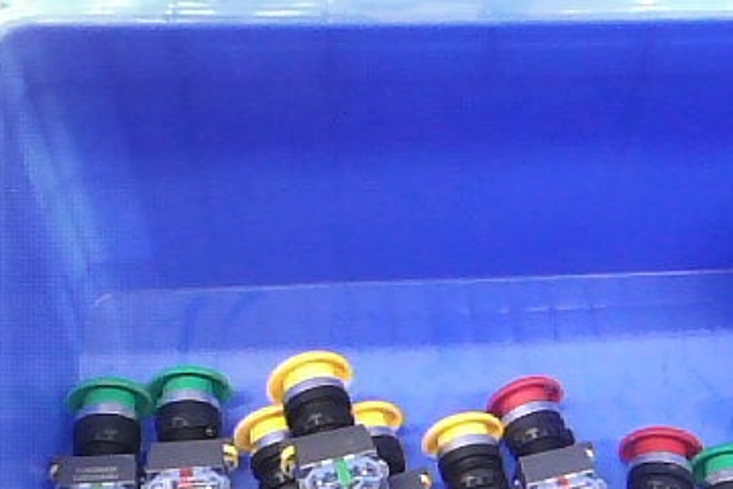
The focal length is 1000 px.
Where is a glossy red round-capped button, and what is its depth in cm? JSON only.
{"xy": [660, 437], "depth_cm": 44.9}
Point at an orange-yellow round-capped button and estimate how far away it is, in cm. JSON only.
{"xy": [308, 365], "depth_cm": 43.3}
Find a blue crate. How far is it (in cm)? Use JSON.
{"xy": [679, 212], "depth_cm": 51.8}
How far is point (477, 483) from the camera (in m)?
0.435
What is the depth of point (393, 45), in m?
0.424
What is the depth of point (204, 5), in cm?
41.7
